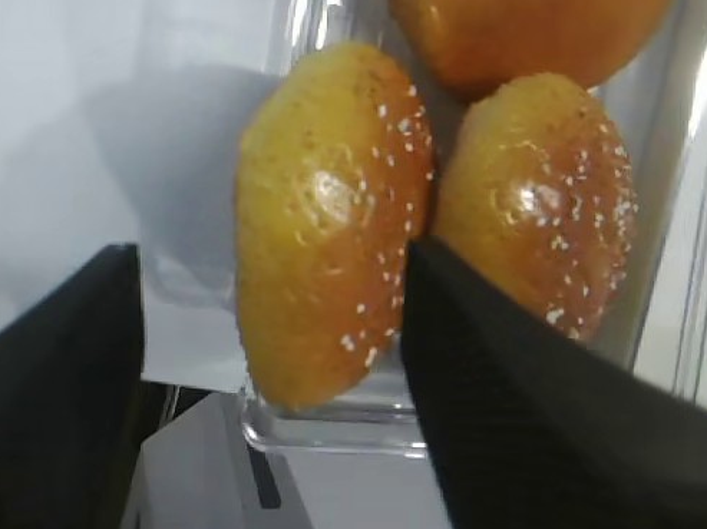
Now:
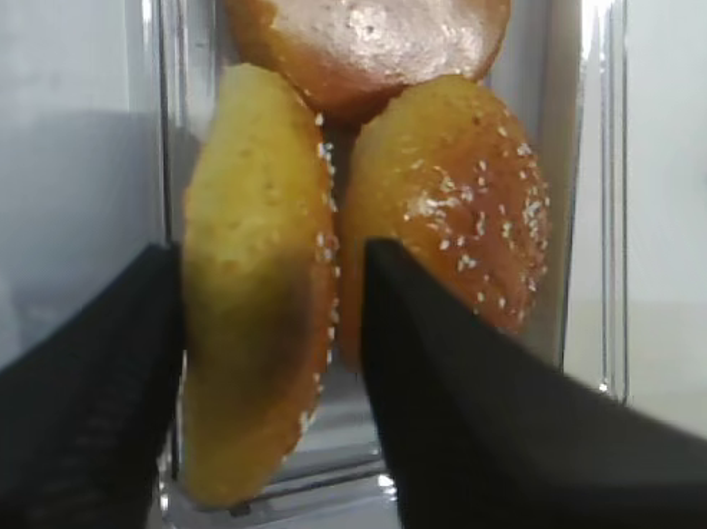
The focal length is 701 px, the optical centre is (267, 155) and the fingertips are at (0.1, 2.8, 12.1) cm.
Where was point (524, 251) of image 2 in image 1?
[610, 248]
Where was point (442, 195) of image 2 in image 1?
[543, 176]
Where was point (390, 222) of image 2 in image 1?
[491, 194]
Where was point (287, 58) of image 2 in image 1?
[432, 29]
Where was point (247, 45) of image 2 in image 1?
[401, 7]
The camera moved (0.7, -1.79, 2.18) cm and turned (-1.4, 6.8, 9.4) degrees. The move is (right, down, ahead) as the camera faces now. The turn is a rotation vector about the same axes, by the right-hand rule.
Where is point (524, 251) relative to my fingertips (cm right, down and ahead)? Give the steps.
Match in image 1: (610, 248)
Lens distortion: small
Corrected for the turn = (610, 248) rotated by (1.4, -6.8, -9.4) degrees = (520, 179)
Parallax in y = 179 - 251 = -72 px
Pixels from centre = 179 - 155 = 24 px
Depth = (focal length * move down - pixels from centre * move ahead) / parallax = (701 * (-1.79) - 24 * 2.18) / (-72) = (-1254.79 - 52.32) / (-72) = -1307.11 / (-72) = 18.2 cm
Right of the camera = (x - centre x) * depth / focal length = (524 - 267) * 18.2 / 701 = 6.7 cm
Down from the camera = (y - centre y) * depth / focal length = (251 - 155) * 18.2 / 701 = 2.5 cm
From the fingertips = (right, down, depth) - fingertips = (6.7, 2.5, 18.2) - (0.1, 2.8, 12.1) = (6.6, -0.3, 6.1) cm
Between the fingers? no
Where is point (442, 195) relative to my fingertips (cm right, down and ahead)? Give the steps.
Match in image 1: (543, 176)
Lens distortion: small
Corrected for the turn = (543, 176) rotated by (1.4, -6.8, -9.4) degrees = (450, 121)
Parallax in y = 121 - 195 = -74 px
Pixels from centre = 121 - 155 = -34 px
Depth = (focal length * move down - pixels from centre * move ahead) / parallax = (701 * (-1.79) - (-34) * 2.18) / (-74) = (-1254.79 - (-74.12)) / (-74) = -1180.67 / (-74) = 16.0 cm
Right of the camera = (x - centre x) * depth / focal length = (442 - 267) * 16.0 / 701 = 4.0 cm
Down from the camera = (y - centre y) * depth / focal length = (195 - 155) * 16.0 / 701 = 0.9 cm
From the fingertips = (right, down, depth) - fingertips = (4.0, 0.9, 16.0) - (0.1, 2.8, 12.1) = (3.9, -1.9, 3.9) cm
Between the fingers? no
